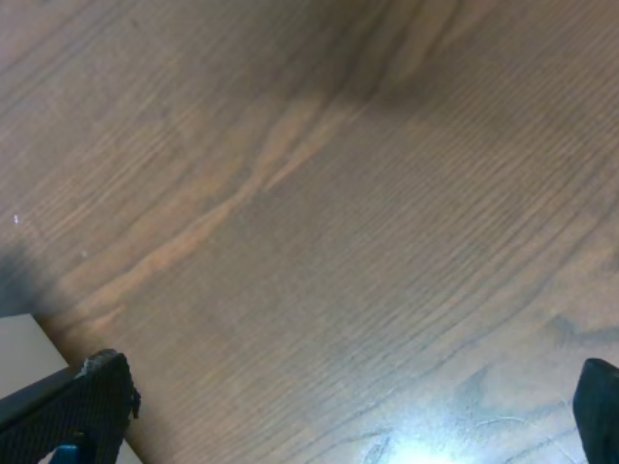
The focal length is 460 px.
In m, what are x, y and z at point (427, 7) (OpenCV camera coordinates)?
(0.080, -0.152, 0.304)

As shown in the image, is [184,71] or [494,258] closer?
[494,258]

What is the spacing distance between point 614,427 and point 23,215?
1.394ft

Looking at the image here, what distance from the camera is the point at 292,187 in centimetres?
32.6

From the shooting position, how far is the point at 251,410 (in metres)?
0.326

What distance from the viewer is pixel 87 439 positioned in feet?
0.281

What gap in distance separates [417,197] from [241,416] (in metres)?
0.194

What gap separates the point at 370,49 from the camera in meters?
0.314

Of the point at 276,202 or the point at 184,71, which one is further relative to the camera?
the point at 184,71

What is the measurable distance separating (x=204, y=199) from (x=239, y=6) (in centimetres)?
14.7

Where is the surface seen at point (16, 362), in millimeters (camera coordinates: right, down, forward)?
(-201, 89, 335)

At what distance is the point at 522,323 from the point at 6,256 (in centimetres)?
39.6

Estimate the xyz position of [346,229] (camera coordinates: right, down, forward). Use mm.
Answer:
(26, -2, 313)

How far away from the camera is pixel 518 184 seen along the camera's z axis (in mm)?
282

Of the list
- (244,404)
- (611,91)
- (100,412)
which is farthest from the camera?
(244,404)

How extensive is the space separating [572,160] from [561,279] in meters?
0.075

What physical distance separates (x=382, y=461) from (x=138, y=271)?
220mm

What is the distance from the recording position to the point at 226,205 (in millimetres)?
339

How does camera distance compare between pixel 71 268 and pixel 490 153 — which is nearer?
pixel 490 153

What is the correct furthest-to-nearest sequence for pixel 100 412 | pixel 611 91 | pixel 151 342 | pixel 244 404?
pixel 151 342 > pixel 244 404 > pixel 611 91 > pixel 100 412

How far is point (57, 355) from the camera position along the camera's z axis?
368 millimetres

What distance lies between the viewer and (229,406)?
0.331 metres

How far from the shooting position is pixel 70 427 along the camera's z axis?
3.15 inches
